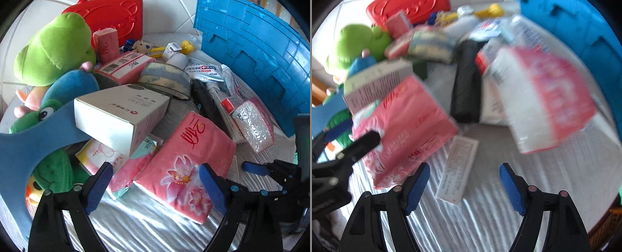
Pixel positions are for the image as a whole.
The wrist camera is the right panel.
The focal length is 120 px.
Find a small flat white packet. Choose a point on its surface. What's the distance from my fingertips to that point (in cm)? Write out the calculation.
Where the fingertips would meet: pixel (465, 164), depth ≈ 12.9 cm
Small flat white packet: pixel (459, 170), depth ≈ 12.5 cm
Forward = object depth − fingertip depth = 12.5 − 12.9 = -0.4 cm
Right of the fingertips ≈ -0.7 cm
Down from the fingertips ≈ 0.6 cm
Total distance = √(forward² + right² + down²) = √((-0.4)² + (-0.7)² + 0.6²) = 1.0 cm
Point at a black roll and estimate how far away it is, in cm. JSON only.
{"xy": [465, 83], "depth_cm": 13.4}
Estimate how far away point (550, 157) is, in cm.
11.2
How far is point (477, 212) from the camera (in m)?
0.113
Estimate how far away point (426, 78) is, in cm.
18.6
